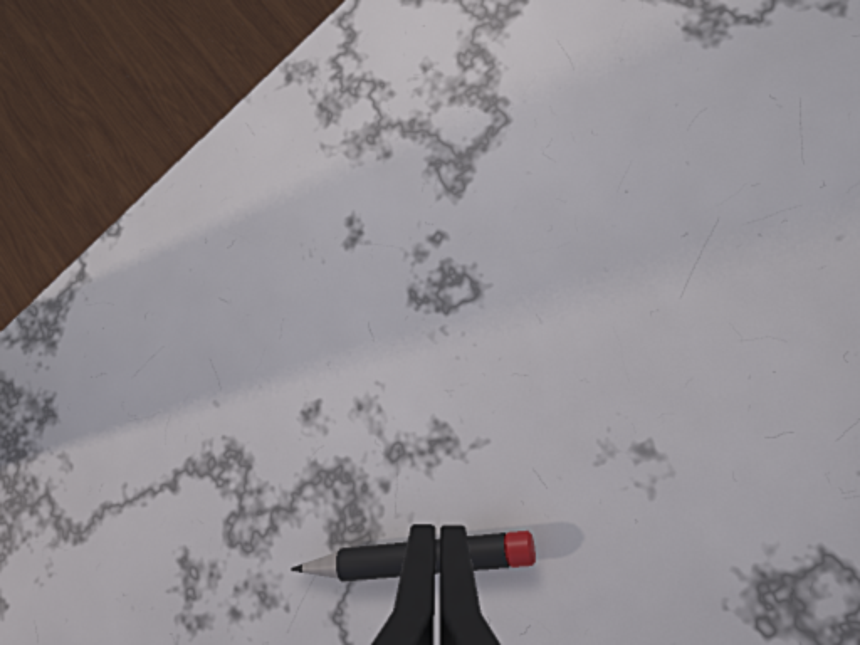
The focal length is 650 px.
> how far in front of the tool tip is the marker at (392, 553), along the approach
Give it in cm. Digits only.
6
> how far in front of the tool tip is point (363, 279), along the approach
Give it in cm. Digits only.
11
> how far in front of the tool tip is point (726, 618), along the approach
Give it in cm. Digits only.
4
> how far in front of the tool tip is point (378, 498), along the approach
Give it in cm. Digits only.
8
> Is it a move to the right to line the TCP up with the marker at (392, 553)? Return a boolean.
false
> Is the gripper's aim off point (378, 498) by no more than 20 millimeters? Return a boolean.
false
